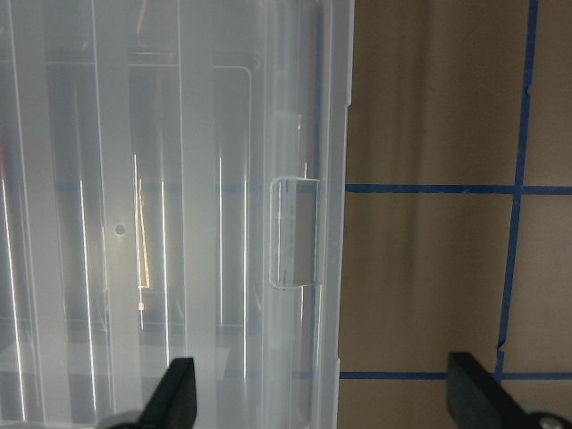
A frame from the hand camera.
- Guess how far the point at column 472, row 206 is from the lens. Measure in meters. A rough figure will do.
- 0.49 m
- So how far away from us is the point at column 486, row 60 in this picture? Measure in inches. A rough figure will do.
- 18 in
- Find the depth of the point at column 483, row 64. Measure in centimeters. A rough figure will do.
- 46 cm
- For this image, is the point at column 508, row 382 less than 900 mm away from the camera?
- yes
